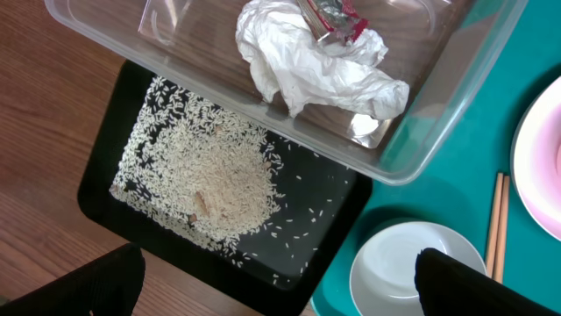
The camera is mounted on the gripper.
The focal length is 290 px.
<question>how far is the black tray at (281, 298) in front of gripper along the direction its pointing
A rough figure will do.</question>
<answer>15 cm</answer>
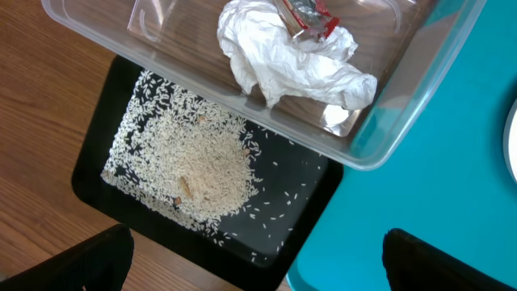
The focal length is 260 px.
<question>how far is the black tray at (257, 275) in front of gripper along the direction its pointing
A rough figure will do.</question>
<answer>15 cm</answer>
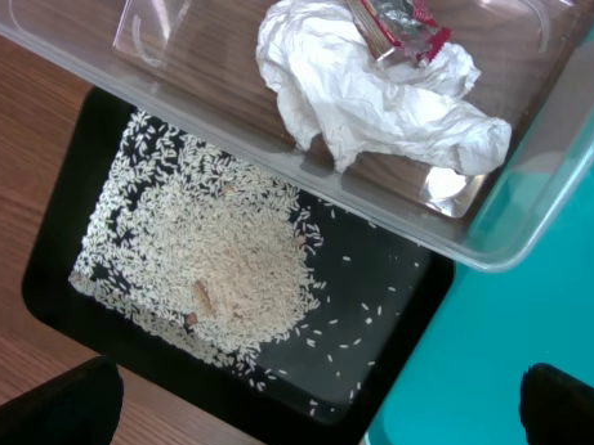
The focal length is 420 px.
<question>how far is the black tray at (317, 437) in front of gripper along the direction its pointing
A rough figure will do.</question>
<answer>15 cm</answer>
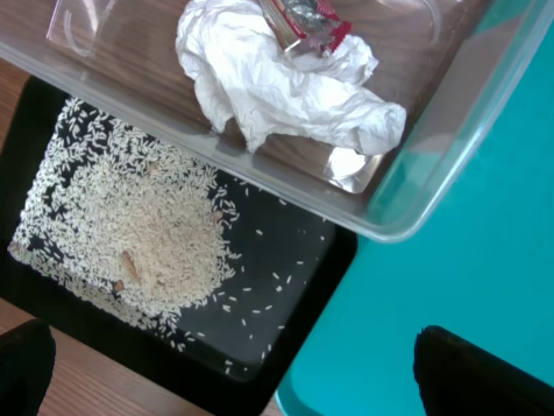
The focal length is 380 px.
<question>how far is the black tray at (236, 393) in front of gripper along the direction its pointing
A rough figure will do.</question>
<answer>15 cm</answer>
